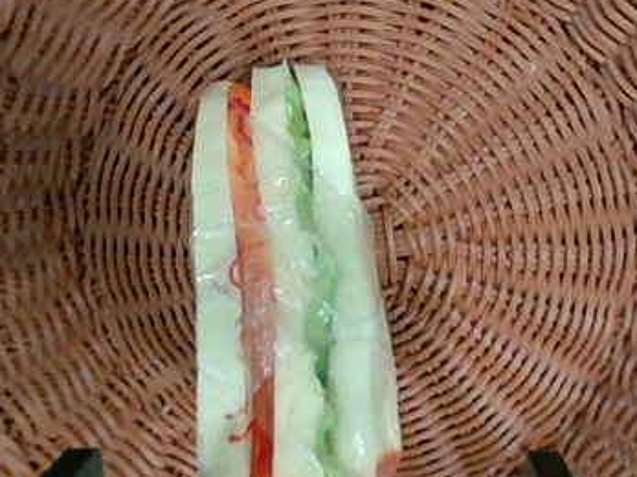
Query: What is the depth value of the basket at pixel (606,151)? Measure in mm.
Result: 248mm.
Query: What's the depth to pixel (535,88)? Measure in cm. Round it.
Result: 25cm.
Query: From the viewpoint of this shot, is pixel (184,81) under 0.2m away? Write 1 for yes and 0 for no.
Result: 0
